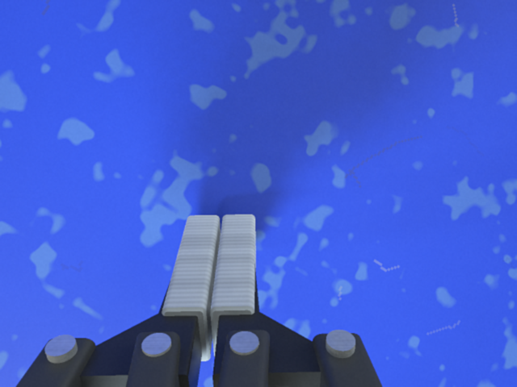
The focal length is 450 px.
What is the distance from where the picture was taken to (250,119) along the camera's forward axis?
12.0 centimetres

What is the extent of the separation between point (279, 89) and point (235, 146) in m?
0.020

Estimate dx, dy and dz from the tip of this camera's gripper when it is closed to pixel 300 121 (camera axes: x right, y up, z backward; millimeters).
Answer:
(21, 31, -9)

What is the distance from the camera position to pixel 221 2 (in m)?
0.118

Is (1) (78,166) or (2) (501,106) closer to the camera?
(1) (78,166)

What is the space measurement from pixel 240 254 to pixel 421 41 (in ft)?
0.272

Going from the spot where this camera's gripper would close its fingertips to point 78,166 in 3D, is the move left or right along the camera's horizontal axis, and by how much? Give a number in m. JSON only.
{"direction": "left", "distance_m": 0.035}

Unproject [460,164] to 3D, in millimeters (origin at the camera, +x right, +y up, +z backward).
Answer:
(59, 9, -133)

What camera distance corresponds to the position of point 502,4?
0.443 feet

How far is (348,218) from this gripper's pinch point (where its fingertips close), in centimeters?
3.6

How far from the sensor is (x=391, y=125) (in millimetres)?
128

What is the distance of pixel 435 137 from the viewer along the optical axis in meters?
0.131

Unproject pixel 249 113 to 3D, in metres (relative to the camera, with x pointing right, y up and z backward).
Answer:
(-0.002, 0.021, -0.120)

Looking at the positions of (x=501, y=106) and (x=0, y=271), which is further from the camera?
(x=501, y=106)

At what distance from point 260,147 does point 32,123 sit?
5.6 cm

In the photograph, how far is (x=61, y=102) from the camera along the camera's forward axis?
0.111 metres

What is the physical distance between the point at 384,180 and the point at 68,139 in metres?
0.084

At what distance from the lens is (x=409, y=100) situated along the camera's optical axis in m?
0.129

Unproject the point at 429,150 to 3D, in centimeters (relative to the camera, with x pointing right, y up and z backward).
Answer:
(4.9, 1.2, -13.1)

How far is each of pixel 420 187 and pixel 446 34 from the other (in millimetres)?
45

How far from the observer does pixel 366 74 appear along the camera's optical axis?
127mm

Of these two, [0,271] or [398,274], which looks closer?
[0,271]

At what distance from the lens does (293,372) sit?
70 mm

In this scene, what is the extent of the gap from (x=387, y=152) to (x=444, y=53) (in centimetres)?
3.4
